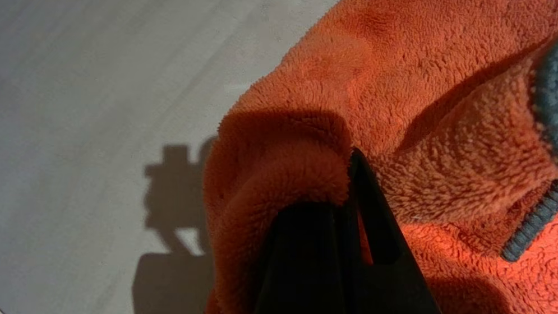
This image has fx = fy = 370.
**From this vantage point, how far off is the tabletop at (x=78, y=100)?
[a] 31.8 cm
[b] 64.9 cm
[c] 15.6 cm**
[c]

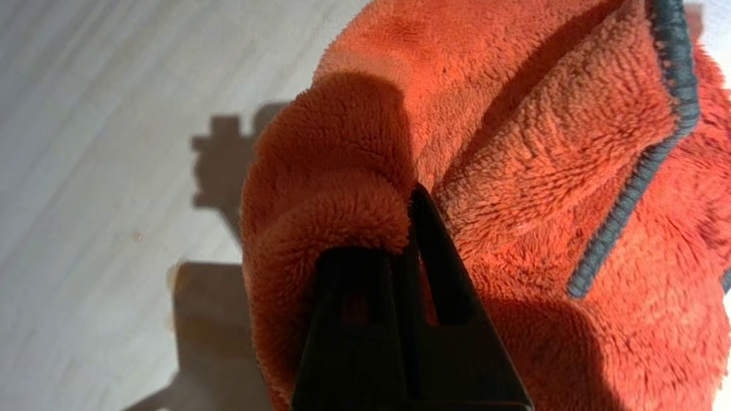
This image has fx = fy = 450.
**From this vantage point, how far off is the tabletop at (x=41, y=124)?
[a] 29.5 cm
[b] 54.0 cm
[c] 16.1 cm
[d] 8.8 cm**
[c]

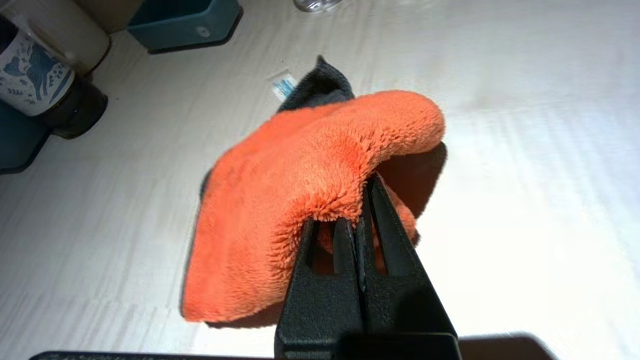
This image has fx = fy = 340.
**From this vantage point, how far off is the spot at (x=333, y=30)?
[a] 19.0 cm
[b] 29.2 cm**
[b]

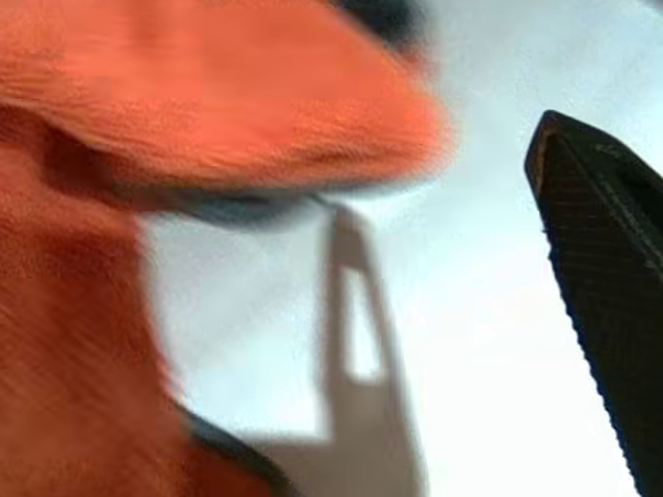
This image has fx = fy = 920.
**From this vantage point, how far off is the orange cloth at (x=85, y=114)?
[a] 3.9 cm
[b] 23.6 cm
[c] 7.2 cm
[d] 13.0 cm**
[d]

